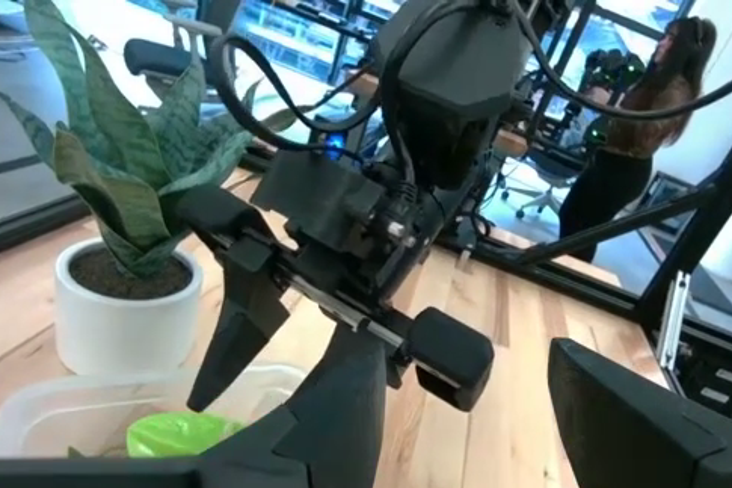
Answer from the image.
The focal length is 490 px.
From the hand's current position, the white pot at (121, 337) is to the left.
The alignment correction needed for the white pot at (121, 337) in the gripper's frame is 21.7 cm left and 9.9 cm down.
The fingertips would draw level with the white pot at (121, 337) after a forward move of 20.4 cm.
